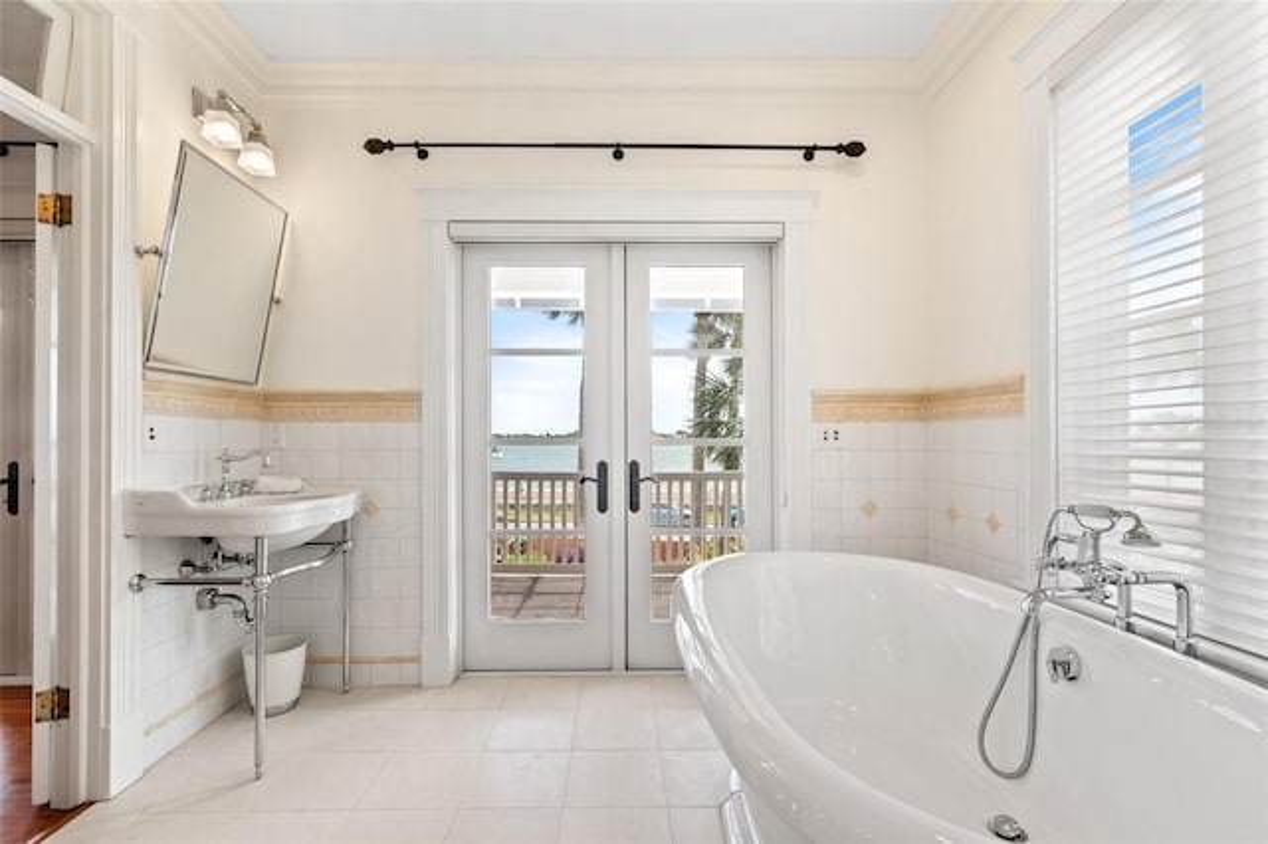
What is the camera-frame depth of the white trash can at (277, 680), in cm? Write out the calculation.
Opposite edges: (276, 634), (276, 715)
Actual span across the view ≈ 31.4 cm
Span in the image = 715 - 634 = 81 px
Focal length ≈ 600 px
Depth = focal length × actual span / span in the image = 600 × 31.4 / 81 = 232.6 cm
